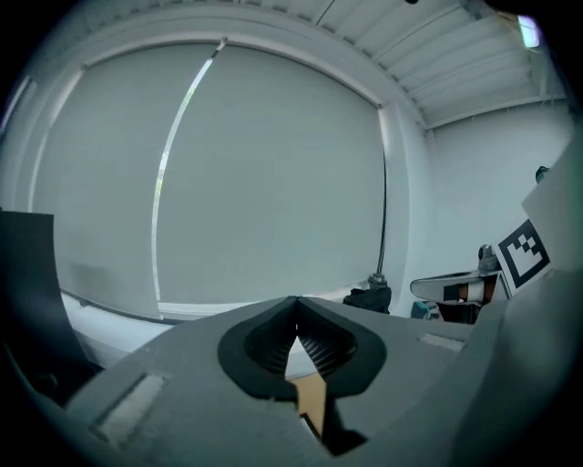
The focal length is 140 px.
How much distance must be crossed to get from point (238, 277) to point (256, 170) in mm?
590

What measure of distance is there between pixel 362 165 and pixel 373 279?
99.8 cm

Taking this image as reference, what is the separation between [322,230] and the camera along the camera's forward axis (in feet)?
2.907

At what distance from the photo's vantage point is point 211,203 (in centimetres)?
62.8

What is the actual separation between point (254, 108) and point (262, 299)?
1.149m

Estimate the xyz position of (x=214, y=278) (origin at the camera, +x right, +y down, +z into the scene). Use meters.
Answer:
(-0.399, 0.250, 0.638)

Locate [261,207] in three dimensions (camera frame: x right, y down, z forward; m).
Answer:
(-0.161, -0.124, 0.728)

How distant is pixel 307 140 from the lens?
2.677 feet

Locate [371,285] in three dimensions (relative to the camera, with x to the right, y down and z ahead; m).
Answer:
(0.705, 0.493, 1.075)

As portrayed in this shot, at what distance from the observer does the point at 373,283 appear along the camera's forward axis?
1.069 meters

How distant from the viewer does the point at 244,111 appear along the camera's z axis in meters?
0.648

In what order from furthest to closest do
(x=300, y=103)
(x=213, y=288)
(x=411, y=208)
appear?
(x=411, y=208) → (x=300, y=103) → (x=213, y=288)

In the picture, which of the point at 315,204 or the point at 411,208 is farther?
the point at 411,208

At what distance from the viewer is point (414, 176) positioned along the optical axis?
1041 mm

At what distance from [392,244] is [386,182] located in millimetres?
613

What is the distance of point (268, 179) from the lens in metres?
0.733

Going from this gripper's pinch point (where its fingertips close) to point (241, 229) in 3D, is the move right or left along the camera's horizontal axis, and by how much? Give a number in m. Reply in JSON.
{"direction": "left", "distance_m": 0.267}

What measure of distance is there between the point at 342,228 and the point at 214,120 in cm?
106.2

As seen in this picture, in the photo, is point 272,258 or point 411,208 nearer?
point 272,258

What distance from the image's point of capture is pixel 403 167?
1013mm

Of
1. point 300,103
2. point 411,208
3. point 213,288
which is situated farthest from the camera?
point 411,208

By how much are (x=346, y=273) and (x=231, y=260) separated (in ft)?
2.714

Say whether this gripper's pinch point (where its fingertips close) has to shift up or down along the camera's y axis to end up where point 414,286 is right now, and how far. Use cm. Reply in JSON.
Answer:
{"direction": "down", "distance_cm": 3.6}

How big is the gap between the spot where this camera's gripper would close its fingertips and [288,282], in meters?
0.743

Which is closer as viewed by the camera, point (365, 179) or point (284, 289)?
point (284, 289)

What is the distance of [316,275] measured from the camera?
0.887 metres

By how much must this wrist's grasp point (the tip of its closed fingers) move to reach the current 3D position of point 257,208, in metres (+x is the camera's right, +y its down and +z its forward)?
(-0.192, -0.171, 0.609)
